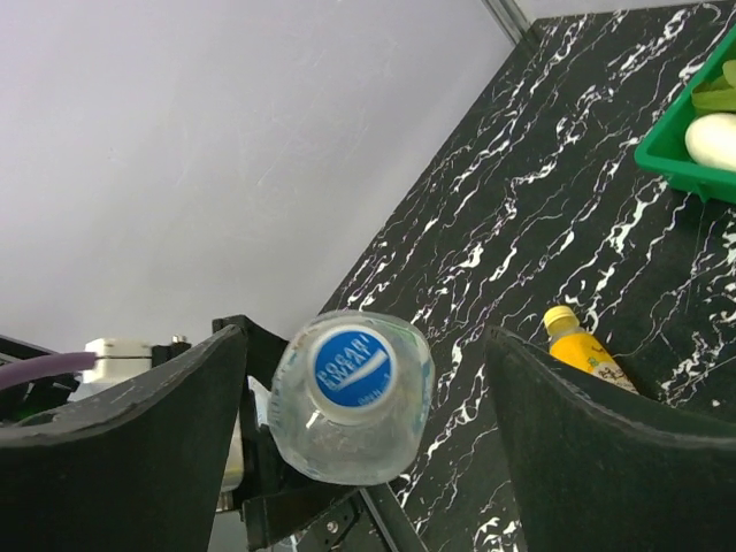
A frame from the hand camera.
From where the camera is, is the blue cap the more distant one compared to pixel column 209, row 181? If it isn't there, say null.
No.

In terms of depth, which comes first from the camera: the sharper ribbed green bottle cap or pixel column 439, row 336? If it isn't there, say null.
null

Can you tell how far pixel column 521, row 320 is from the camera?
I'd estimate 0.522 metres.

